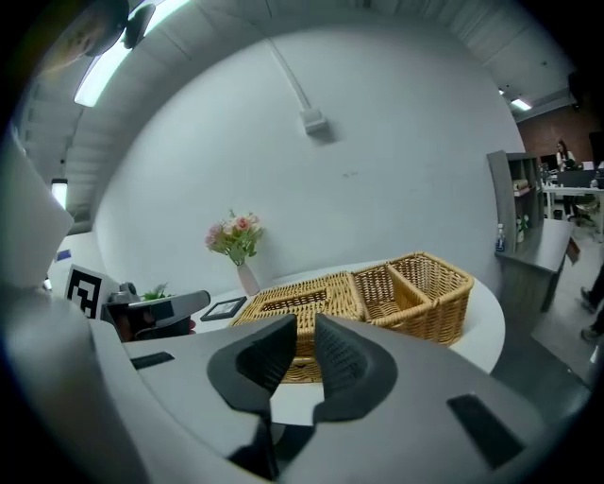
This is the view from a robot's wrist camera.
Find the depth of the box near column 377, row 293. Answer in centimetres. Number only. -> 23.8
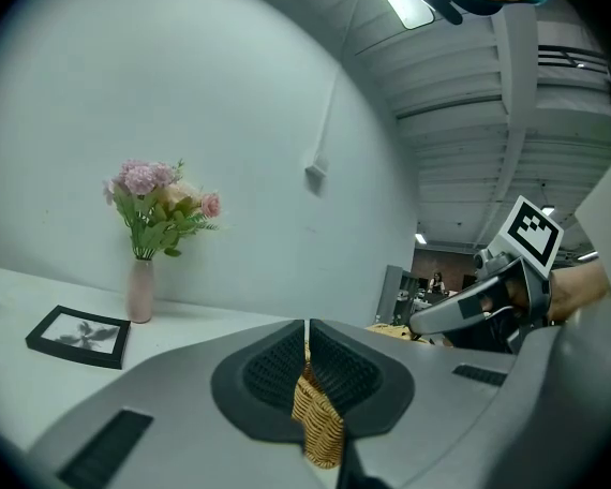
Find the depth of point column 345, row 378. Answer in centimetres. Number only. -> 6.9
